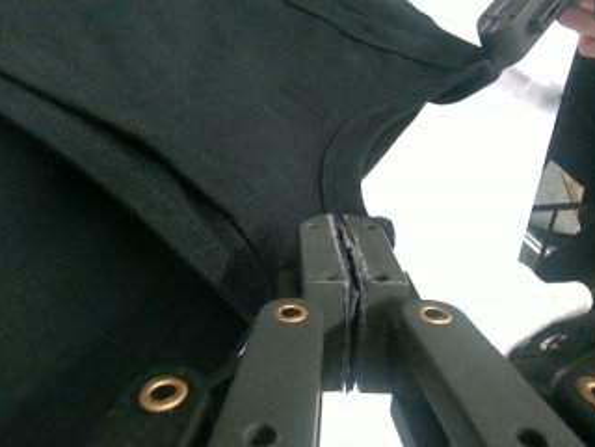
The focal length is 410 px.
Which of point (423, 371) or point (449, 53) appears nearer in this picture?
point (423, 371)

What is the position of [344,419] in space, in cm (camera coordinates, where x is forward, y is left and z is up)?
(13.9, -1.6, -6.8)

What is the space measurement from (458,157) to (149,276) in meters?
0.194

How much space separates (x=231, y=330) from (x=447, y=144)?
180 millimetres

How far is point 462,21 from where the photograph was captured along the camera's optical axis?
0.336 m

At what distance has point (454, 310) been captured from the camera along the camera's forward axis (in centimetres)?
7.3

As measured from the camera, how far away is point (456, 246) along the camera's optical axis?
0.675ft

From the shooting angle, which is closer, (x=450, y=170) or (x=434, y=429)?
(x=434, y=429)

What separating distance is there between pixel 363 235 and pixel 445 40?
227 mm

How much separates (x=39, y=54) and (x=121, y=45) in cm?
3.4

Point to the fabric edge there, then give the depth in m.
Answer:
(343,185), 0.182 m

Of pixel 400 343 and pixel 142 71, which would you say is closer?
pixel 400 343

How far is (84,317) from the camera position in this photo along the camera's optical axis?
0.347 feet

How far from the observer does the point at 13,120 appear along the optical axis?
4.87 inches

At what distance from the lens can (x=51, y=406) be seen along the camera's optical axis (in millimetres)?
93

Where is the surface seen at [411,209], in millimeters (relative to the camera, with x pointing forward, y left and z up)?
(206, -58, 7)

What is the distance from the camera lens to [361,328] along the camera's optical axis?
0.271 feet

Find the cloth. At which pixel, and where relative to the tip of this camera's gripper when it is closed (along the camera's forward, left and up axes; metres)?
(140,140), offset (0.034, 0.068, 0.038)

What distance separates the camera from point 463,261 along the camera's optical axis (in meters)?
0.204
